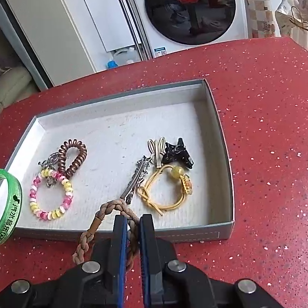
Is the surface at 231,292 less than 28 millimeters out from the lens?
[A] Yes
[B] No
B

between the surface at 119,45 and the surface at 89,15 which is further from camera
[A] the surface at 89,15
[B] the surface at 119,45
B

How far do you reckon the surface at 206,35 is from the surface at 89,15?
[A] 671 millimeters
[B] 315 millimeters
A

Find how much deeper the surface at 93,28 is than the surface at 124,78 in this image.
[A] 1386 millimeters
[B] 717 millimeters
[C] 2681 millimeters
B

how about the surface at 206,35, is it farther than 2000 millimeters from the camera
[A] No
[B] Yes
A

What's the camera's distance to the surface at 120,127?
[A] 322 millimeters
[B] 193 millimeters
A

